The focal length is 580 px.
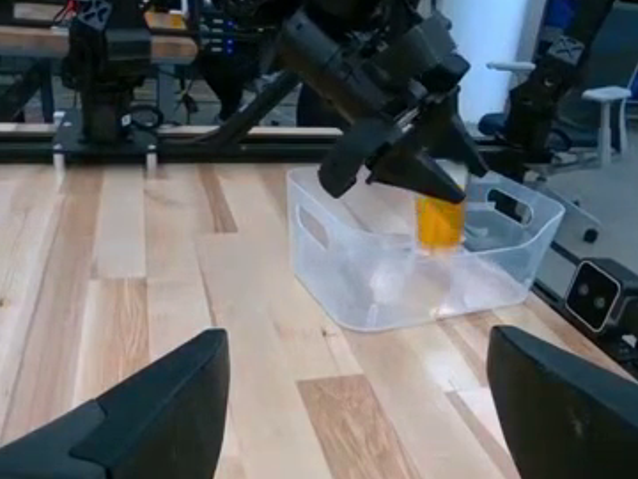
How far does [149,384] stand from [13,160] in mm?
705

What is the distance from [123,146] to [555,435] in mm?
696

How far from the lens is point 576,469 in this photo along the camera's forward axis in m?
0.076

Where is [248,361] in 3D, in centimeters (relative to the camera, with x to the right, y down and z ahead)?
(-4.7, 8.1, 38.0)

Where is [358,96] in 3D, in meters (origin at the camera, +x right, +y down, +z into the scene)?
(0.032, -0.114, 0.465)

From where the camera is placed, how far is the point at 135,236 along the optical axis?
20.92 inches

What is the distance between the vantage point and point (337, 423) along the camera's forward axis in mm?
334

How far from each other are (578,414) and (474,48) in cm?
378.9

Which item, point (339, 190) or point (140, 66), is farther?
point (140, 66)

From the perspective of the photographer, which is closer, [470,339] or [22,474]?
[22,474]

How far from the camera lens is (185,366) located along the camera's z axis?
87mm

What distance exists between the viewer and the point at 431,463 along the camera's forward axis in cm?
31.1

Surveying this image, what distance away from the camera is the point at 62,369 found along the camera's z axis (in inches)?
13.87

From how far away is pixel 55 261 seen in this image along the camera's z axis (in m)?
0.475

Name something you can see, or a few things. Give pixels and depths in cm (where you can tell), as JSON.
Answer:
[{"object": "clear basket", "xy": [351, 275]}, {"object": "pill bottle", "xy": [440, 220], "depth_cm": 48.1}]

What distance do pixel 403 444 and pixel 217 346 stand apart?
25.5 cm

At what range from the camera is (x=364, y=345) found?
1.342ft

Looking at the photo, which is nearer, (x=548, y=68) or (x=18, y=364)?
(x=18, y=364)
